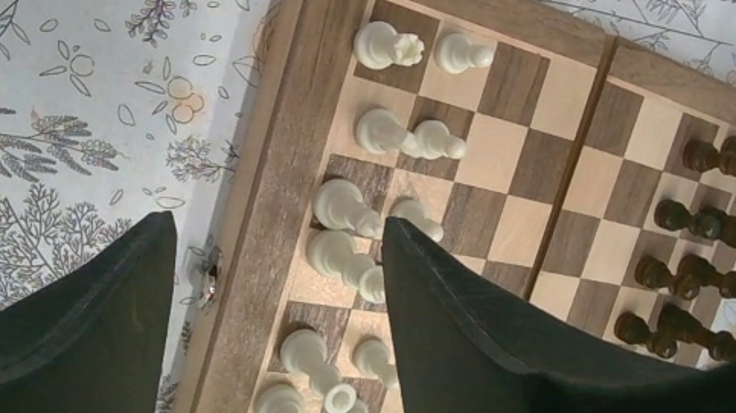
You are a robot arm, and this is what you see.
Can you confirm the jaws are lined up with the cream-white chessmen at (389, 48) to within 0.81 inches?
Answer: no
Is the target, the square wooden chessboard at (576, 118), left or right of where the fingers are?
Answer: right
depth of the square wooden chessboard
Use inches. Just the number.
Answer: 11.6
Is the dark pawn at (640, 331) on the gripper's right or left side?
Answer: right
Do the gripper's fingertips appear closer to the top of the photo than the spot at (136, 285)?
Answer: yes
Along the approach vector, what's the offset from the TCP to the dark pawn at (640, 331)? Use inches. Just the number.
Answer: 2.3
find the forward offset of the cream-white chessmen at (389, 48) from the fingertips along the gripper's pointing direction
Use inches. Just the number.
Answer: 3.7
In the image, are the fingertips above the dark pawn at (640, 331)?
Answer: yes
